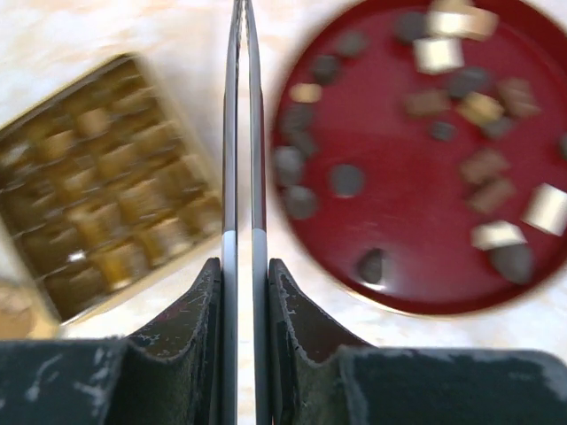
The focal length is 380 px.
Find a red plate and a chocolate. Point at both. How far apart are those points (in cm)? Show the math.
Red plate: at (409, 217), depth ≈ 35.3 cm
Chocolate: at (511, 258), depth ≈ 32.5 cm
Gap across the image ≈ 8.5 cm
Depth gap = 35.3 − 32.5 = 2.8 cm
Distance = √(gap across the image² + depth gap²) = √(8.5² + 2.8²) = 8.9 cm
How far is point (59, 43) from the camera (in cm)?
39.4
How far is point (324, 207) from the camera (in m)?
0.358
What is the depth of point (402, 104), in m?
0.361
